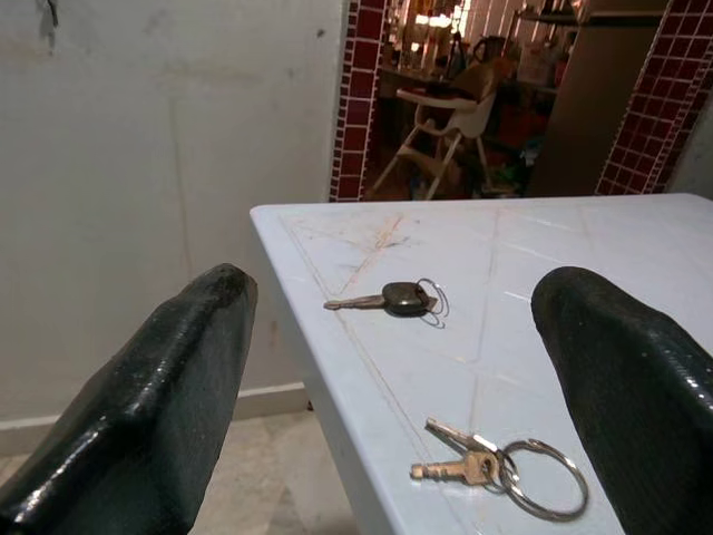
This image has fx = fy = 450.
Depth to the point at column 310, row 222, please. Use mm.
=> 462 millimeters.
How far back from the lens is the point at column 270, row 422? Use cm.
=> 109.3 centimeters.
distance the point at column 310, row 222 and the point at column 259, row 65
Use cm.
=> 46.9 centimeters.
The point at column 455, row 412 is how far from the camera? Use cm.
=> 24.9 centimeters.
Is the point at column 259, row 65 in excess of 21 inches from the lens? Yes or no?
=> Yes.
